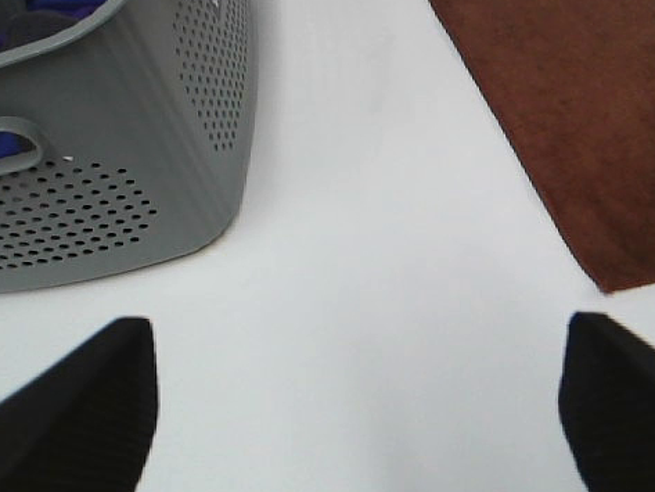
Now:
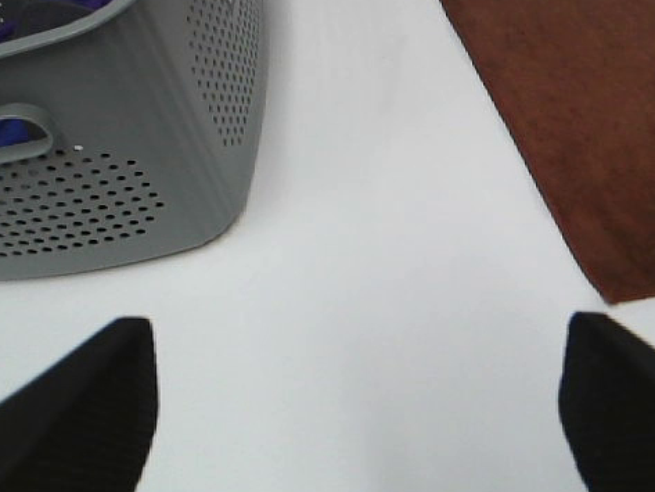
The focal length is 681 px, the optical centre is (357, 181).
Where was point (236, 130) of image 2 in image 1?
[227, 135]
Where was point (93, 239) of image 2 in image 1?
[87, 248]
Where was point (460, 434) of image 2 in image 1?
[460, 429]
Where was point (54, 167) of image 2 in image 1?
[45, 178]
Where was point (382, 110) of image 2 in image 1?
[373, 109]
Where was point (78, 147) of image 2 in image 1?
[68, 158]
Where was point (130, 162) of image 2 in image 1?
[121, 171]
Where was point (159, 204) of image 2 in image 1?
[152, 211]
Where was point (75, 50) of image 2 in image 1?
[60, 61]
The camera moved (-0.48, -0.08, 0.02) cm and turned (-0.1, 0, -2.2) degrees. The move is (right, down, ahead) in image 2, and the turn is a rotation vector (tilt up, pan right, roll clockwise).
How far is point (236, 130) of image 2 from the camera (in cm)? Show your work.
Same point in image 1: (227, 135)
Lens distortion: small
With the camera's turn undone = (227, 135) rotated by (0.1, 0, 2.2) degrees = (229, 129)
Disparity in x = 229 - 236 = -7 px, too small to triangulate
Depth ≈ 47.0 cm
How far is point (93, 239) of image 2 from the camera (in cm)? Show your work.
Same point in image 1: (87, 248)
Lens distortion: small
With the camera's turn undone = (87, 248) rotated by (0.1, 0, 2.2) degrees = (85, 236)
Disparity in x = 85 - 93 = -8 px, too small to triangulate
Depth ≈ 44.7 cm
